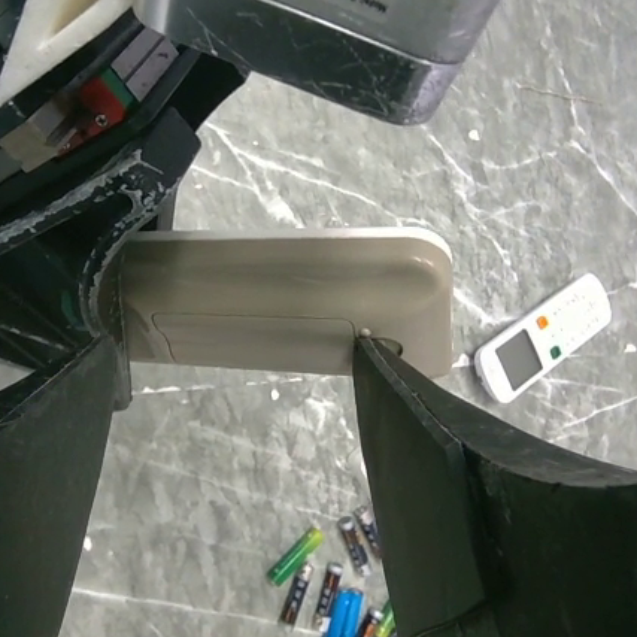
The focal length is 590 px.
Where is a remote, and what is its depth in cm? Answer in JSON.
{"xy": [564, 321], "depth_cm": 46.5}
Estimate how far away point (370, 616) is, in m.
0.40
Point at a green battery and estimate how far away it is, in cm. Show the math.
Position in the image: (309, 543)
Edge pixels: (271, 582), (320, 531)
Size in the image = √((320 − 271)² + (582 − 531)²) = 71 px
Actual size ≈ 4.4 cm
Depth = focal length × actual size / size in the image = 590 × 4.4 / 71 = 36.6 cm
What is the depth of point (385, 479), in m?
0.12
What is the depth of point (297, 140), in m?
0.40
